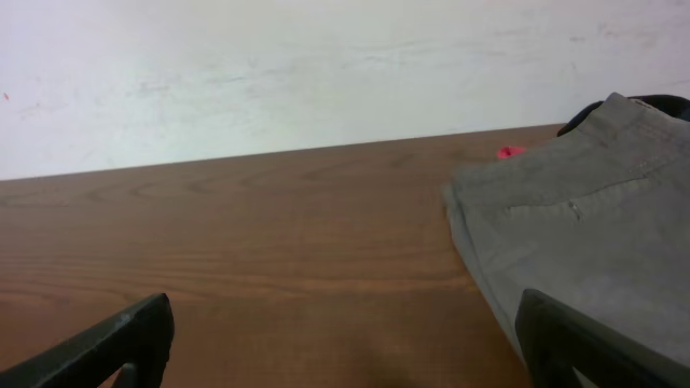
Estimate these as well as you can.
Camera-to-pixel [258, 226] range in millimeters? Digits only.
438
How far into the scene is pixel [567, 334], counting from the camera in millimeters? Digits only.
71
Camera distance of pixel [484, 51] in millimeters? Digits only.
499
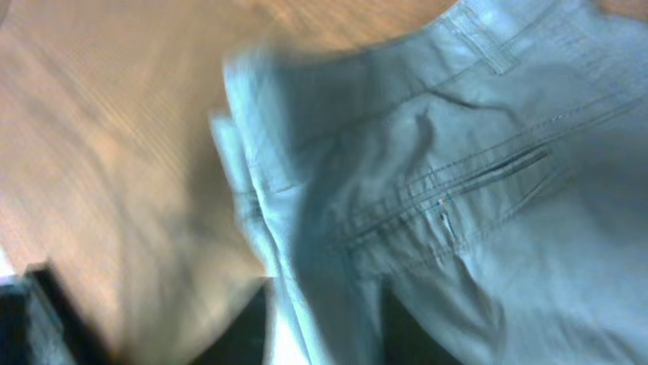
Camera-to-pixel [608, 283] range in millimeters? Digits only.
179
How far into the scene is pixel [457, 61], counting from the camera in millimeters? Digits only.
220
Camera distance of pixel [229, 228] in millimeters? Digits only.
291
